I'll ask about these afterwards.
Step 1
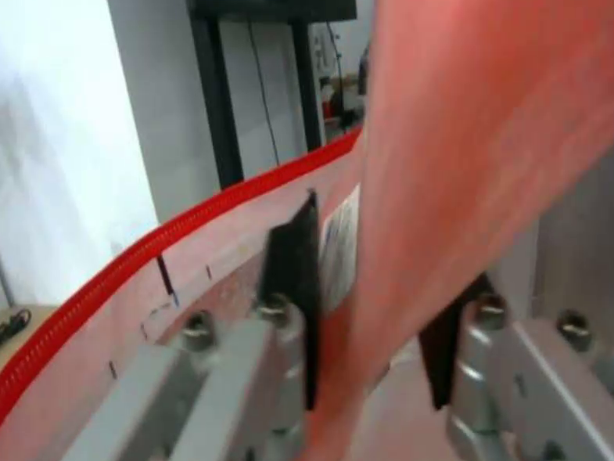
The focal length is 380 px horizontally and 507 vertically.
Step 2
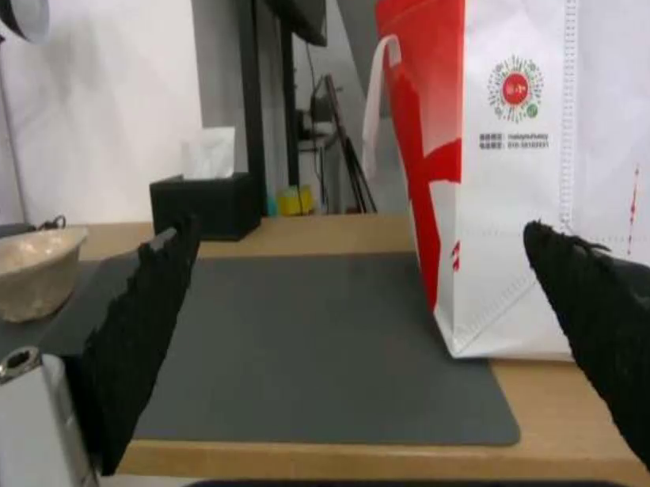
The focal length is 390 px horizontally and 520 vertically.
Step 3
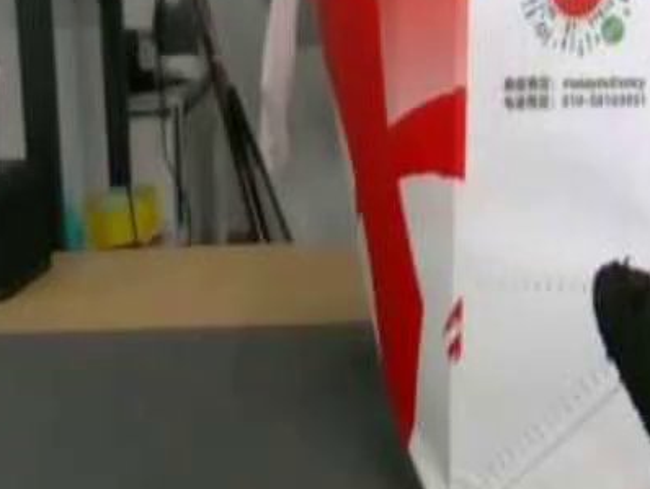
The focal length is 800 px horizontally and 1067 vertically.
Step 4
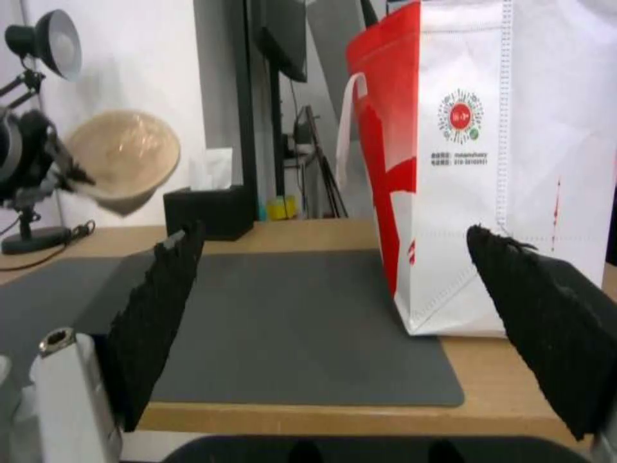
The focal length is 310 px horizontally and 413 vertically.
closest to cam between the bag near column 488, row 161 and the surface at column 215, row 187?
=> In this photo, of the bag near column 488, row 161 and the surface at column 215, row 187, the one closer to the camera is the bag near column 488, row 161.
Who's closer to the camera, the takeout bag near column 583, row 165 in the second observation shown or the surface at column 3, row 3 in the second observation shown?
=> In the depth comparison of the takeout bag near column 583, row 165 in the second observation shown and the surface at column 3, row 3 in the second observation shown, the closer one is the takeout bag near column 583, row 165 in the second observation shown.
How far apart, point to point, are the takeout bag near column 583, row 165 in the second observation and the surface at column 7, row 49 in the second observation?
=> The actual distance between the takeout bag near column 583, row 165 in the second observation and the surface at column 7, row 49 in the second observation is close to 127.2 cm.
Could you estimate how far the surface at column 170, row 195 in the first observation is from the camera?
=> The distance from the camera to the surface at column 170, row 195 in the first observation is 80.2 cm.
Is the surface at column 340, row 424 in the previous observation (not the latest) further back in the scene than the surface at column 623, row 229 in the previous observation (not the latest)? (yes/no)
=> yes
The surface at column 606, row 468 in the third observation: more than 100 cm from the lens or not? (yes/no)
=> no
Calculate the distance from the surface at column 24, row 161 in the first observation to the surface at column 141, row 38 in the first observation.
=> Straight-line distance, the surface at column 24, row 161 in the first observation to the surface at column 141, row 38 in the first observation: 36.9 cm.
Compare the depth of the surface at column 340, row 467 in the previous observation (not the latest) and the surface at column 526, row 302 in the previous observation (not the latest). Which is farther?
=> Comparing the surface at column 526, row 302 in the previous observation (not the latest) and the surface at column 340, row 467 in the previous observation (not the latest), the more distant object is the surface at column 340, row 467 in the previous observation (not the latest).
